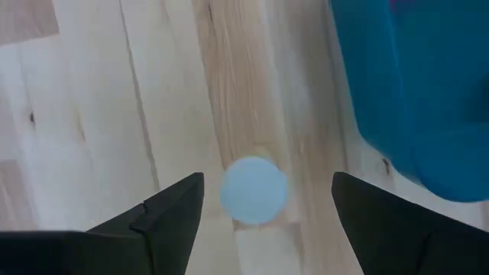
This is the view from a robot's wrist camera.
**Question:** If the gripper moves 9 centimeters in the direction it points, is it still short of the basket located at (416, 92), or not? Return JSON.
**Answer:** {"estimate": false}

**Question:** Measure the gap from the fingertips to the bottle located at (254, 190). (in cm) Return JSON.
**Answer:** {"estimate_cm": 1.5}

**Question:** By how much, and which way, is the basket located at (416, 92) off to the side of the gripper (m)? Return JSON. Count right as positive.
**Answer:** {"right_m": 0.091}

